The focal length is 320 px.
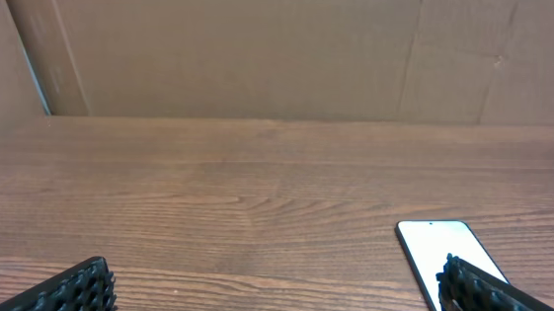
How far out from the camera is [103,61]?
1.989ft

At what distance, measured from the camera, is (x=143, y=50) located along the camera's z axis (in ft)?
1.93

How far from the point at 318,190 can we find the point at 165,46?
1.276ft

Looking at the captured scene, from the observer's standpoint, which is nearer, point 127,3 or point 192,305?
point 192,305

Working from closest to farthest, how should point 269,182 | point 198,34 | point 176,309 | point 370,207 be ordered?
point 176,309, point 370,207, point 269,182, point 198,34

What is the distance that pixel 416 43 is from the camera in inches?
21.32

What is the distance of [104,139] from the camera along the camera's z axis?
1.835 feet

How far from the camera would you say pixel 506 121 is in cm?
59.3

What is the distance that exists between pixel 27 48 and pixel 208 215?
0.54m

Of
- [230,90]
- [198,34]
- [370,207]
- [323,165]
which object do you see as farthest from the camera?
[230,90]

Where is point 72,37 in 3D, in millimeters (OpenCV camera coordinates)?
(-383, -222, 590)

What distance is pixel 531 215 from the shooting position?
0.37 meters

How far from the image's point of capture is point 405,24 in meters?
0.53

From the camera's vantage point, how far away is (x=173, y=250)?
33.2 centimetres

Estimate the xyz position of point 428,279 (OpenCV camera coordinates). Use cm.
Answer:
(13.5, 11.2, 28.8)

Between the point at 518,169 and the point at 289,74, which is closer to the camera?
the point at 518,169

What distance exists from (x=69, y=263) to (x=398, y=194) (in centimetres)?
38.4

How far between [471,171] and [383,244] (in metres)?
0.21

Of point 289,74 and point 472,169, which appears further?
point 289,74

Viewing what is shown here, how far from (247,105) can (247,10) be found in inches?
6.60

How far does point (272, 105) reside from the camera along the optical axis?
0.62 m

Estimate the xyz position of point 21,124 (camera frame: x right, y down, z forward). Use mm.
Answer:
(-516, -62, 628)

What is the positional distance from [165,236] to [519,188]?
44.6 cm
